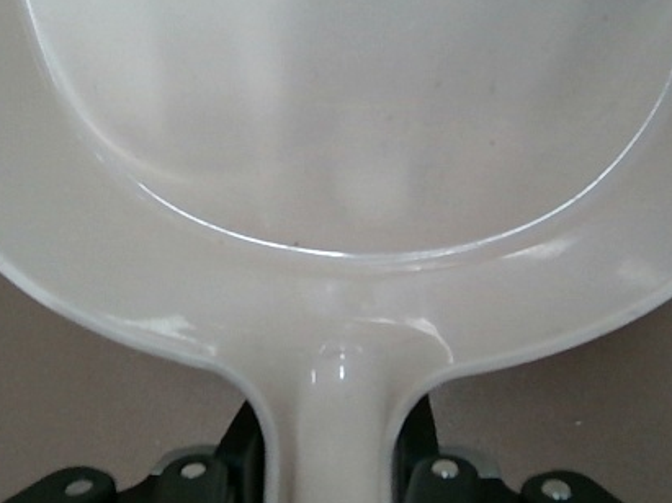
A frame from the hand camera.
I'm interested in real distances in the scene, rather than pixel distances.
What distance separates the spot at pixel x=259, y=69 from the spot at pixel x=43, y=159?
Roughly 0.068 m.
Work out how far the spot at pixel x=448, y=211 is from the camera's viewpoint.
Somewhere near 0.198 m.
depth from camera for the spot at pixel x=48, y=391
Roughly 0.216 m.
what depth is the spot at pixel x=43, y=159 at
Its depth is about 0.183 m.
Please determine how far apart the spot at pixel x=522, y=454 and the spot at pixel x=443, y=211 are.
About 0.081 m, straight-line.
Range to the spot at pixel x=259, y=69?
The camera is 0.197 m from the spot at pixel x=259, y=69.
